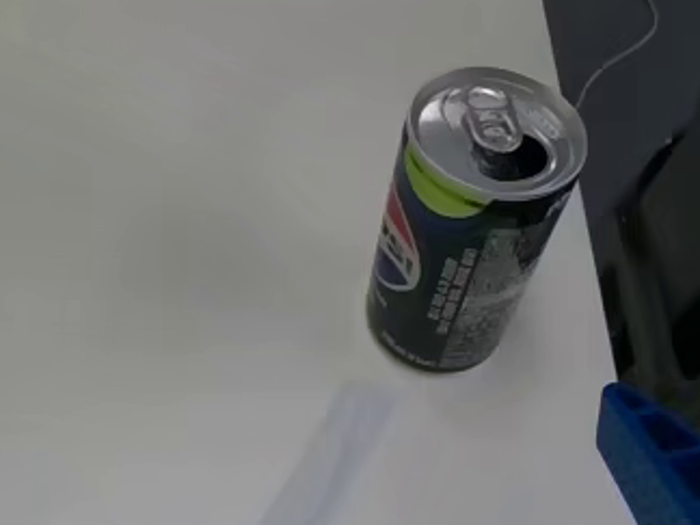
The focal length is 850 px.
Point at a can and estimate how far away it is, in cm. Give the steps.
Location: (476, 180)
Edges: (391, 184), (540, 253)
Size in the image = sqrt((540 - 391)**2 + (253 - 184)**2) = 164 px
True size ~ 4.9 cm
Distance = focal length * true size / size in the image = 850 * 4.9 / 164 = 25.4 cm
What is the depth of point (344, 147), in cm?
37.5
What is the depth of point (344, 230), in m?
0.346
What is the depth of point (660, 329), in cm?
52.9
